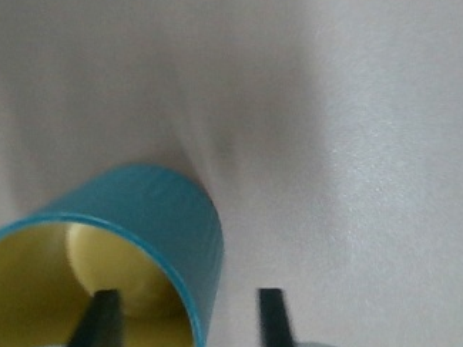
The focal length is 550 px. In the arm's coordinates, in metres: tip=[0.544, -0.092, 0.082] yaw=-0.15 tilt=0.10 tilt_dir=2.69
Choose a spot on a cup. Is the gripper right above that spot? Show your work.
Cup: at (19, 297)
Going straight down, the gripper lands at: (189, 314)
Offset right in the picture ≈ -0.068 m
Offset up in the picture ≈ -0.009 m (as if seen from straight overhead; perspective puts the point's pixel above the landing spot)
Picture right, in the arm's axes = (cos(yaw), sin(yaw)) = (cos(-0.15), sin(-0.15)) = (0.989, -0.149)
Picture up, in the arm's axes = (-sin(yaw), cos(yaw)) = (0.149, 0.989)
Move = offset right · picture right + offset up · picture up = -0.068 · (0.989, -0.149) + (-0.009) · (0.149, 0.989) = (-0.069, 0.001) m
Target = tip + move = (0.544, -0.092) + (-0.069, 0.001) = (0.475, -0.091) m
Length of the move = √((-0.069)² + 0.001²) = 0.069 m
Lined up (within 0.02 m)? 0.069 ≥ 0.02, so no
